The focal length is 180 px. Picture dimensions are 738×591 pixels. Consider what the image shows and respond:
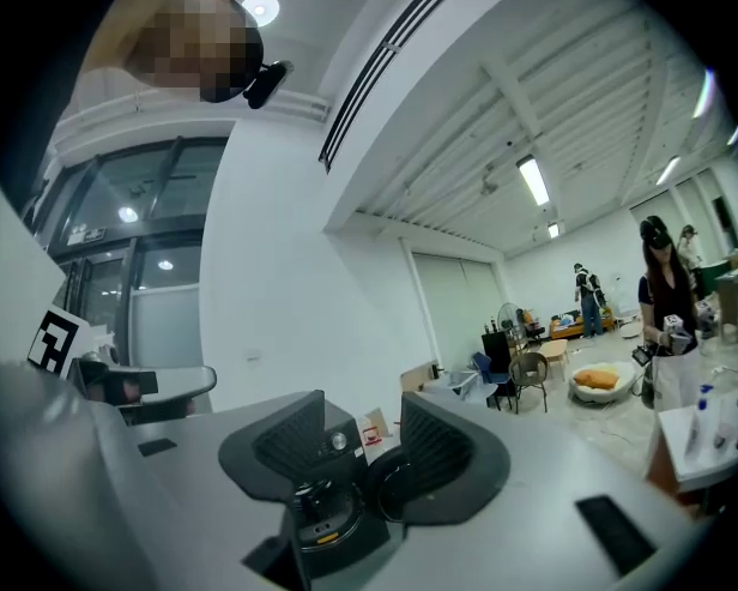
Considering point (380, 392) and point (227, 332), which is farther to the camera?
point (380, 392)

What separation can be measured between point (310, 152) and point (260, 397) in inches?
112.79

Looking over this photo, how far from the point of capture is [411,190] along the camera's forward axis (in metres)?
1.756

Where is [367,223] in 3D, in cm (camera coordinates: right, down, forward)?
(-2.0, -83.9, 203.2)

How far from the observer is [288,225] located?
1590 millimetres

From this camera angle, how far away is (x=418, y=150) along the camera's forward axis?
1.288 metres

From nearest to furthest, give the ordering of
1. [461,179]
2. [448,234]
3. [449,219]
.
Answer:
1. [461,179]
2. [449,219]
3. [448,234]

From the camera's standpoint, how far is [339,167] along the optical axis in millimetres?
1339

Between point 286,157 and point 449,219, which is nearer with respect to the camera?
point 286,157

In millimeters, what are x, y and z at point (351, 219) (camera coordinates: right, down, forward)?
(-190, -838, 1919)

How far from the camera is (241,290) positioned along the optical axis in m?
1.228

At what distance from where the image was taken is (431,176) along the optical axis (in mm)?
1615

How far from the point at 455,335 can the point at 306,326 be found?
7.432ft

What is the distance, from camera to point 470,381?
4.904ft

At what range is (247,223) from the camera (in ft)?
4.550

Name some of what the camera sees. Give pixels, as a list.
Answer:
- door (389,480)
- machine (319,500)

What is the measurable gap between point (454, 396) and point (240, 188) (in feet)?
9.279

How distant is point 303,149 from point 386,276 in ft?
6.841
